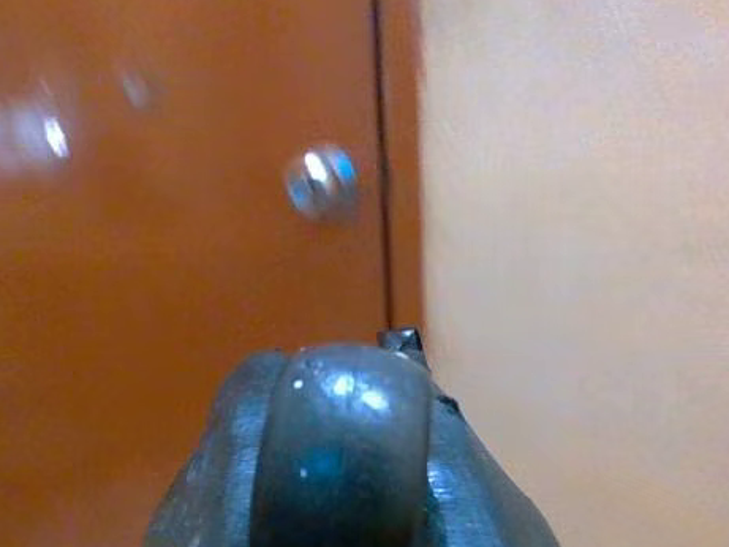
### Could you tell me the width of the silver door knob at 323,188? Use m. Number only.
0.070

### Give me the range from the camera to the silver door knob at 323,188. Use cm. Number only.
61.4

